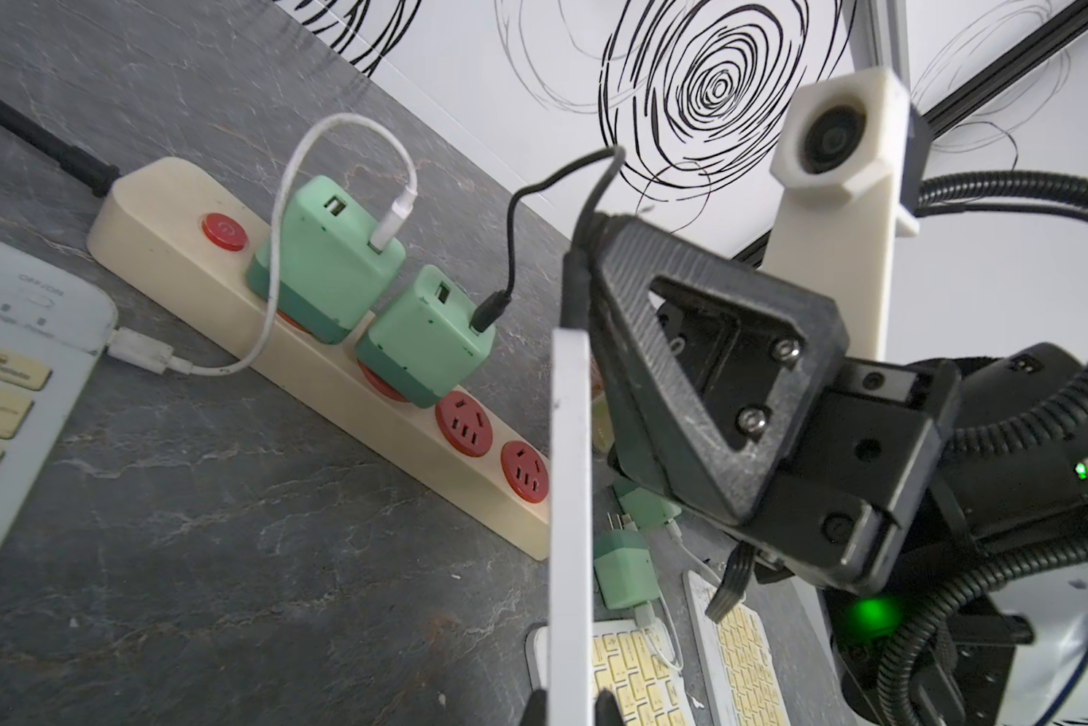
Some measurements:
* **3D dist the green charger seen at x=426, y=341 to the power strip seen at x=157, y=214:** 10 cm
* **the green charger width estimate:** 5 cm
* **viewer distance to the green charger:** 20 cm
